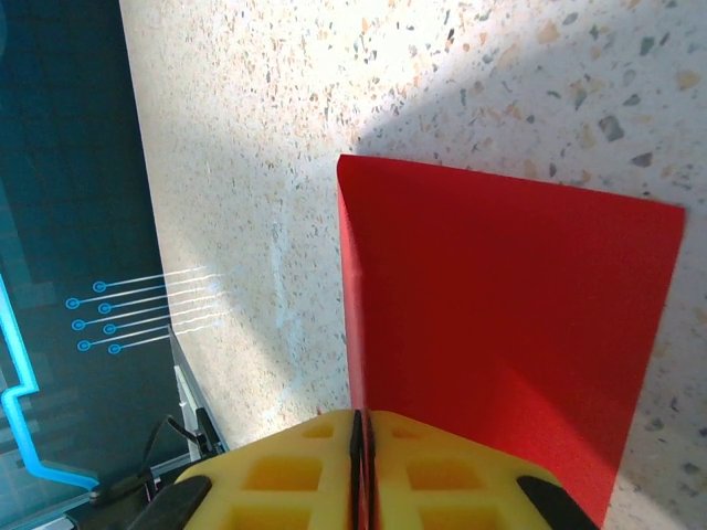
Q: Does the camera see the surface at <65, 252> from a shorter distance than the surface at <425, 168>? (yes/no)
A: No.
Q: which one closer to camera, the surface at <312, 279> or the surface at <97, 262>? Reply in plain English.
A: Pretty sure it's the surface at <312, 279>.
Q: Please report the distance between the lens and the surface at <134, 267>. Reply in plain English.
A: Roughly 662 mm from the viewpoint.
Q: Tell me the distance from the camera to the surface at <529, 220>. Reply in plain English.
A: About 88 mm.
